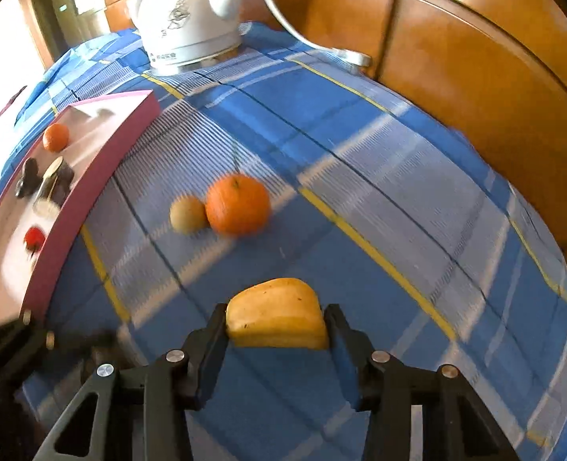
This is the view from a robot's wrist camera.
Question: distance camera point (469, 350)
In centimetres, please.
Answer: 12.7 cm

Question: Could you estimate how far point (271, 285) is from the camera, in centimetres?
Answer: 10.2 cm

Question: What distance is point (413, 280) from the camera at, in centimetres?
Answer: 15.2 cm

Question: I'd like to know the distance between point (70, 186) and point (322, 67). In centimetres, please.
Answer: 33.5 cm

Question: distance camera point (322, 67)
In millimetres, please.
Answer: 275 mm

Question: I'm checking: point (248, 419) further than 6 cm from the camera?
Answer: yes

